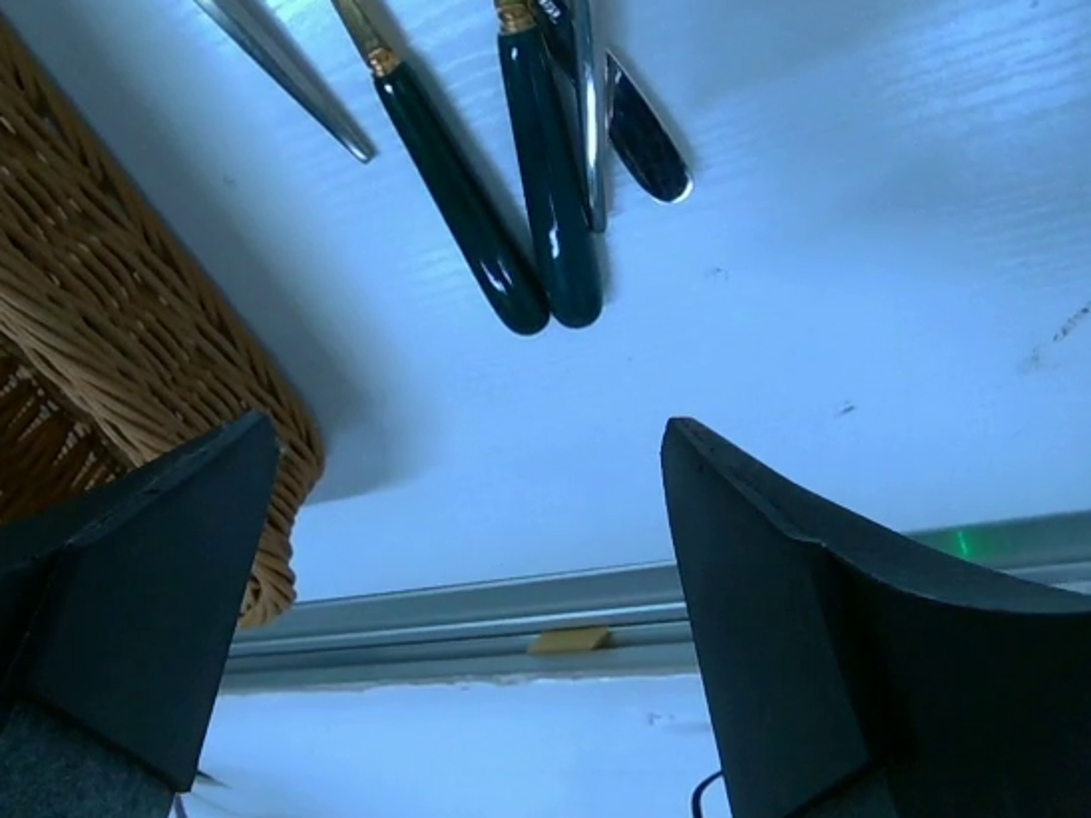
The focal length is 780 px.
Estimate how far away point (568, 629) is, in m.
0.37
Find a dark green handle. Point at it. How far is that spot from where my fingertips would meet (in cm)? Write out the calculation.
Where the fingertips would meet: pixel (464, 434), depth ≈ 14.9 cm
Dark green handle: pixel (506, 279), depth ≈ 21.7 cm
Forward = object depth − fingertip depth = 21.7 − 14.9 = 6.8 cm
Right of the fingertips ≈ 0.9 cm
Down from the fingertips ≈ -3.4 cm
Total distance = √(forward² + right² + down²) = √(6.8² + 0.9² + (-3.4)²) = 7.7 cm
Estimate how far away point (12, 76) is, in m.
0.21
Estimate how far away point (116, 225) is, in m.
0.23
